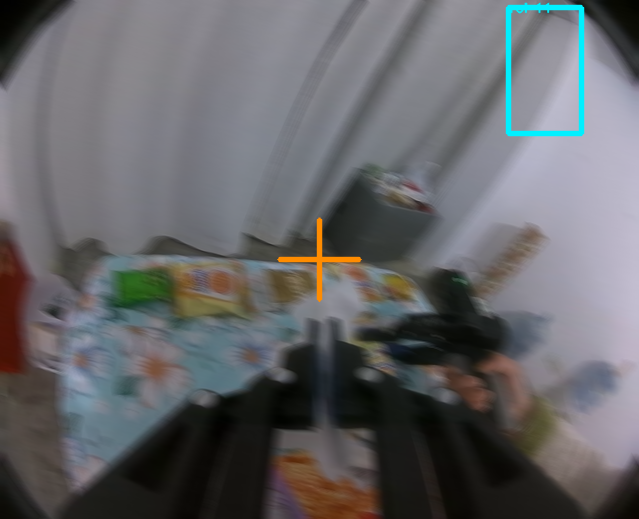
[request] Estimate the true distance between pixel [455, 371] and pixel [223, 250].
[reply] 98.6 centimetres.
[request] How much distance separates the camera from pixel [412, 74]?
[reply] 68.3 centimetres.
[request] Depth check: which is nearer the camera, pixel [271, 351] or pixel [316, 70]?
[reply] Pixel [271, 351].
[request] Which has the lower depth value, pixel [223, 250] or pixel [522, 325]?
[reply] Pixel [223, 250].
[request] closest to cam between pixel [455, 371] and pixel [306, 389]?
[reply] Pixel [306, 389].
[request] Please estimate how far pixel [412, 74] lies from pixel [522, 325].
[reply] 168.6 centimetres.
